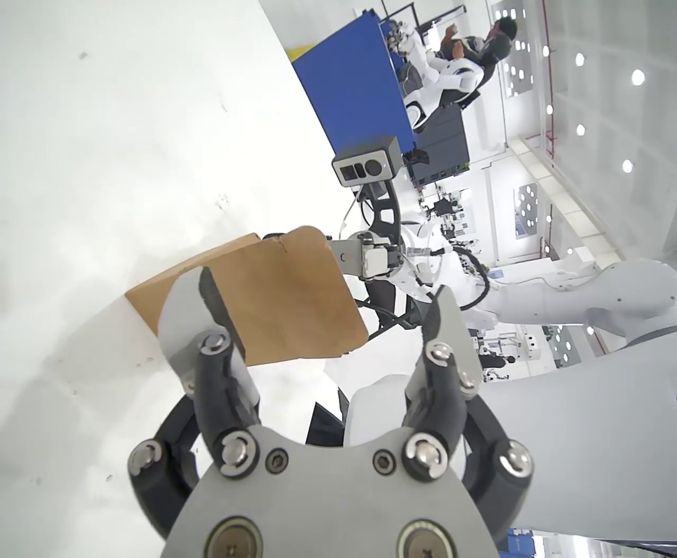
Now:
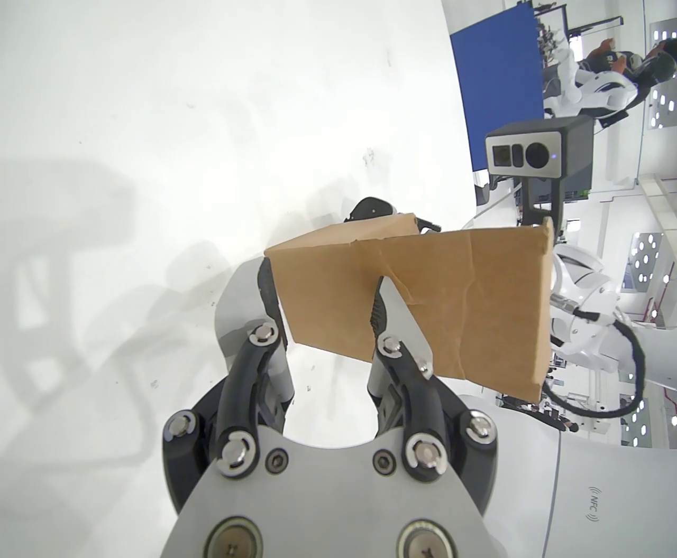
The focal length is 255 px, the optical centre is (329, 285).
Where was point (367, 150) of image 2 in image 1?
[220, 196]
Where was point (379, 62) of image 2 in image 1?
[213, 109]
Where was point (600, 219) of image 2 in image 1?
[484, 183]
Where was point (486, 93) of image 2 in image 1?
[355, 99]
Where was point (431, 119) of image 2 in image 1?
[288, 144]
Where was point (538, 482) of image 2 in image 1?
hidden
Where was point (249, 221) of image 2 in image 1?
[93, 302]
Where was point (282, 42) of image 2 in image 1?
[91, 124]
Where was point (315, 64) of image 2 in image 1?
[135, 132]
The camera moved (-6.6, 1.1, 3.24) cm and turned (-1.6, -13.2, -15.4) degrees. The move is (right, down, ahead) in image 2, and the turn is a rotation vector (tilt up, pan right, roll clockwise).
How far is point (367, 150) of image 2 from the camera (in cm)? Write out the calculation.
Same point in image 1: (220, 196)
Lens distortion: small
Without the rotation = (220, 196) rotated by (1.6, 13.2, 15.4) degrees = (309, 176)
Parallax in x = 309 − 367 = -58 px
Pixels from centre = 309 − 329 = -20 px
Depth = (focal length × move right − pixels from centre × move ahead) / parallax = (255 × (-6.6) − (-20) × 3.24) / (-58) = (-1683 − (-64.8)) / (-58) = -1618.2 / (-58) = 27.9 cm
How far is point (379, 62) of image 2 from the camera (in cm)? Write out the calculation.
Same point in image 1: (213, 109)
Lens distortion: too large to triangulate
Estimated depth ≈ 28.0 cm
